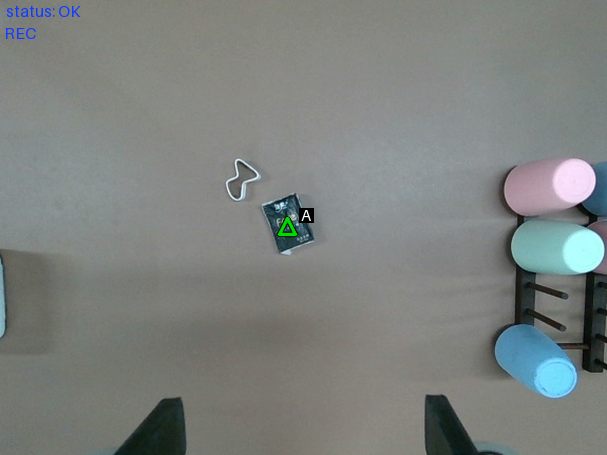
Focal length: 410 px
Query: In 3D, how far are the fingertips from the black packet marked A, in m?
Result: 0.430
